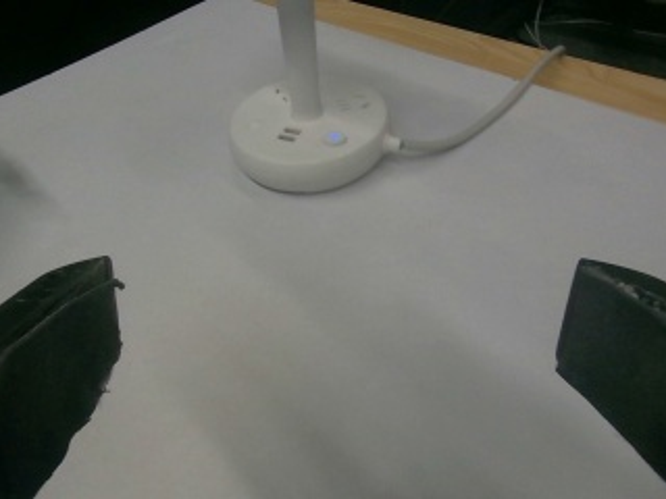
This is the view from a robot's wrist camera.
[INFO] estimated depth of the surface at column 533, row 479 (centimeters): 19.3
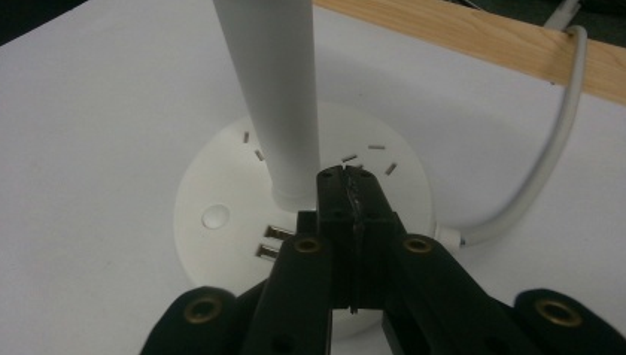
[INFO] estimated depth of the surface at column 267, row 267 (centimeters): 12.5
